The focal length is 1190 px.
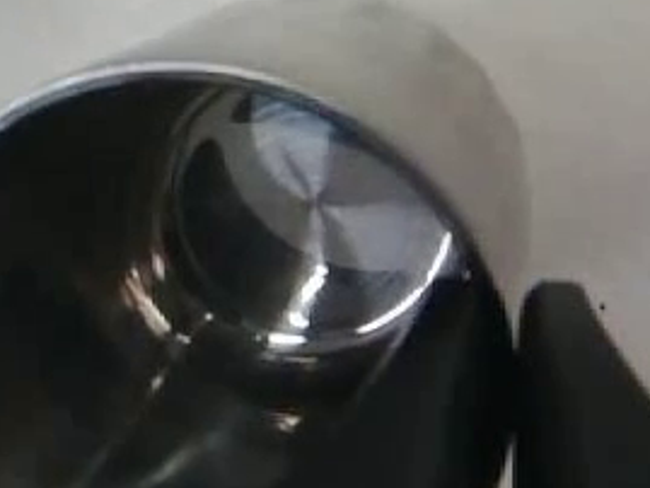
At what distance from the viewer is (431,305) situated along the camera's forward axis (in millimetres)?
110

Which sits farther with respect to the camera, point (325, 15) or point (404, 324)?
point (325, 15)

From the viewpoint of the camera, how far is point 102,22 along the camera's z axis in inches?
8.12

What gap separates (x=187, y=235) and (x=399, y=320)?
32 mm

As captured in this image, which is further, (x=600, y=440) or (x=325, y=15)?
(x=325, y=15)

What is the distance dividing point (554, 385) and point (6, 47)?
0.14 meters

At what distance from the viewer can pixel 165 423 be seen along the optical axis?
156mm

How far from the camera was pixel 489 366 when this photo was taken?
0.10 meters

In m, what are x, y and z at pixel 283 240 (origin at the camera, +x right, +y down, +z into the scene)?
(-0.006, -0.001, 0.174)

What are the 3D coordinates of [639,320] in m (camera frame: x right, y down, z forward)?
(0.054, 0.013, 0.204)

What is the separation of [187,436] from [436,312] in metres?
0.06

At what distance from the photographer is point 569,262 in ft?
0.67

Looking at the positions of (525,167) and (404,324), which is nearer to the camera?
(404,324)

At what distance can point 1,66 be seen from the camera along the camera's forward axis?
0.688 ft

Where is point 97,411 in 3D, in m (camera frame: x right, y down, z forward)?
(-0.027, 0.020, 0.153)

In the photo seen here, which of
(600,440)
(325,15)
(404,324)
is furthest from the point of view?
(325,15)

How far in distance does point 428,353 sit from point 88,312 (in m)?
0.07

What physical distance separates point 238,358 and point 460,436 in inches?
3.18

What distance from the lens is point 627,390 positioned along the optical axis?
9.4cm

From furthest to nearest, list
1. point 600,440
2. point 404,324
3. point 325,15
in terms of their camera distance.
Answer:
point 325,15 → point 404,324 → point 600,440

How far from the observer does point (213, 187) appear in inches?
6.77

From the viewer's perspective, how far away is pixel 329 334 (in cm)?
17.2
